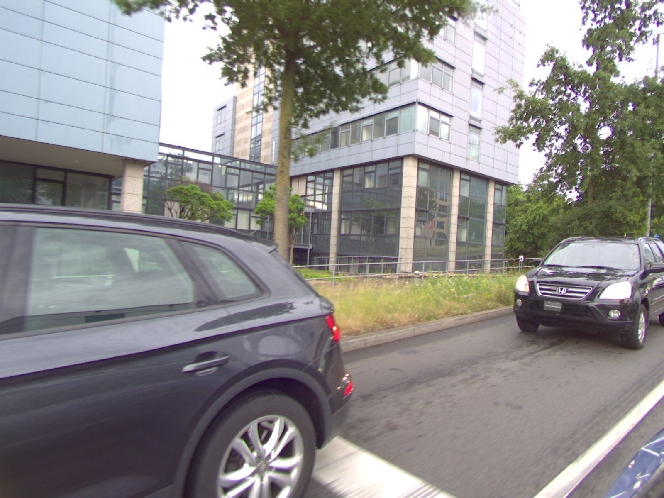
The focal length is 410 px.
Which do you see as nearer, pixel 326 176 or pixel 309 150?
pixel 309 150

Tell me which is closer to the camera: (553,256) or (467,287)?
(553,256)

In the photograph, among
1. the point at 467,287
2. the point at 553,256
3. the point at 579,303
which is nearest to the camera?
the point at 579,303

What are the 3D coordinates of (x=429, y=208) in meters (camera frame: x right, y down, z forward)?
(6.83, -2.74, 28.91)

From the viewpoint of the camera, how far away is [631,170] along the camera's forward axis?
15.8 m

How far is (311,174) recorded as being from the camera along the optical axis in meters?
37.4

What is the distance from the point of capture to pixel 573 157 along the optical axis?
1942cm

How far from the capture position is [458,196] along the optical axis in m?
31.0

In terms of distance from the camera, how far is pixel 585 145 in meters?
18.5

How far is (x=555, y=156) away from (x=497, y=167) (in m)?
16.2

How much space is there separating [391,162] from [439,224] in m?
5.67

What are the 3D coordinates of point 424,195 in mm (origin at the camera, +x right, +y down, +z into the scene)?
(6478, -3602, 28858)

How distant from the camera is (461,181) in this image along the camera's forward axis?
3138 cm

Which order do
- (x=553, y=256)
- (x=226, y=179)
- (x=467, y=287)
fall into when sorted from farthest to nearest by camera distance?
(x=226, y=179)
(x=467, y=287)
(x=553, y=256)

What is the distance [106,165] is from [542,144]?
735 inches

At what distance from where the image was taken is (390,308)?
7787mm

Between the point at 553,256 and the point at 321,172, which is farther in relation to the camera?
the point at 321,172

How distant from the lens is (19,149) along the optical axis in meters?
16.0

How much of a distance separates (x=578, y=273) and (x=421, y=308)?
2.62 m

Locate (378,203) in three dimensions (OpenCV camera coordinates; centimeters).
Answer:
(336, -320, 3004)

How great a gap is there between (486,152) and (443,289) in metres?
26.8

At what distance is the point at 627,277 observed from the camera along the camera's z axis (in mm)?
6009

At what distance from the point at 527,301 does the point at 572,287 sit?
652 mm
